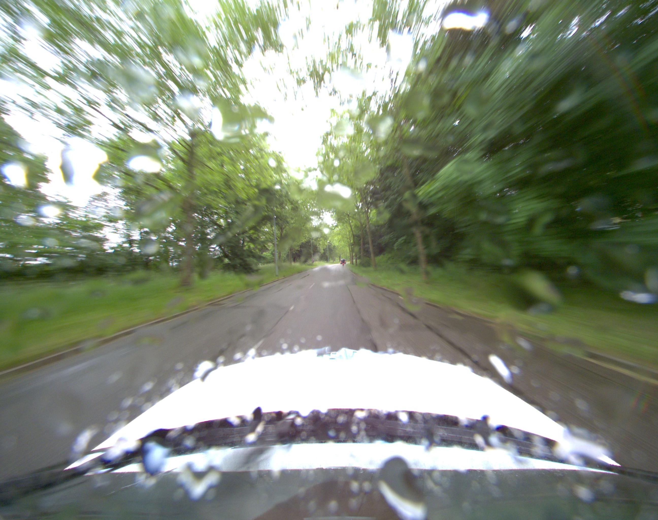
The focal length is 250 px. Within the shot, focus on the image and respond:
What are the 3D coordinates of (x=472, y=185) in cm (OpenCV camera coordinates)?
(331, -173, 589)

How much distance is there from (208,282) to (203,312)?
324 inches

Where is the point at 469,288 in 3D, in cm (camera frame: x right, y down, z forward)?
(481, 106, 873)

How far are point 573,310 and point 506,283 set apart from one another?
11.9 ft

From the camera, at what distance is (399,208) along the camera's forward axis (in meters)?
17.9

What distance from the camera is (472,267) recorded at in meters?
12.1

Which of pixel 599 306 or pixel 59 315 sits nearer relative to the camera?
pixel 599 306

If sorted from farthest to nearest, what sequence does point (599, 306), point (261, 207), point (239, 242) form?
point (261, 207), point (239, 242), point (599, 306)

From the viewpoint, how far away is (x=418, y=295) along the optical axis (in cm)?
889

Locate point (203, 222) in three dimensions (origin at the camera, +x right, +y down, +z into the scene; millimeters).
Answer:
(-10394, -2855, 19728)

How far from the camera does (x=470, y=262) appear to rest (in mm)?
11936

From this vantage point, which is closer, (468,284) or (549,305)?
(549,305)

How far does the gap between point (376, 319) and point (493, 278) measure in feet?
18.3

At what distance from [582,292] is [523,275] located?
3386mm

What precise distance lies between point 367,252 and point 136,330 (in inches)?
1472

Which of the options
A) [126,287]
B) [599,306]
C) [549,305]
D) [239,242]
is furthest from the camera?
[239,242]

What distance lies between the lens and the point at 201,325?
6.47 metres

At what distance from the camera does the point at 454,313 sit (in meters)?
6.59

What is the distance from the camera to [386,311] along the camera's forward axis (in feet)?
24.2

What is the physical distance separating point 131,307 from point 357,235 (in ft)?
119

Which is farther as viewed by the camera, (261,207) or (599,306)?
(261,207)

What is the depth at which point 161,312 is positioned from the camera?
7.51m

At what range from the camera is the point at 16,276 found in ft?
63.0
